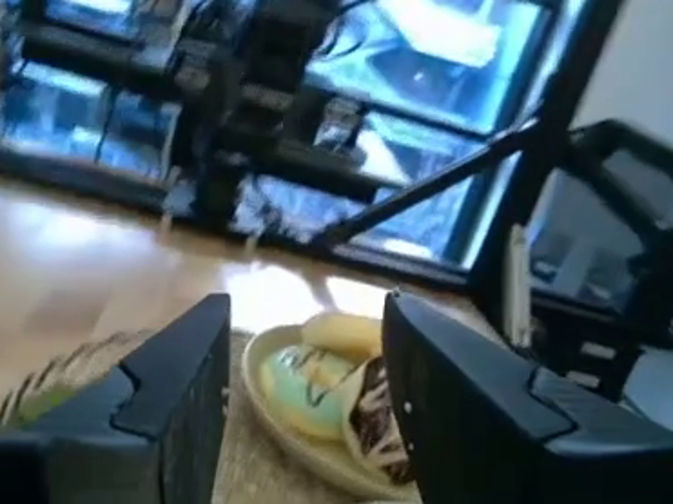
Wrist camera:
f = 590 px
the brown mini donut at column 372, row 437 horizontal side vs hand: right
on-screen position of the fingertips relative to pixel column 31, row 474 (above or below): above
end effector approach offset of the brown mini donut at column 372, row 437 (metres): 0.208
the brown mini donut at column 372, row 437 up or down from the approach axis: down
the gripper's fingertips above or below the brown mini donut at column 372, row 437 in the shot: above
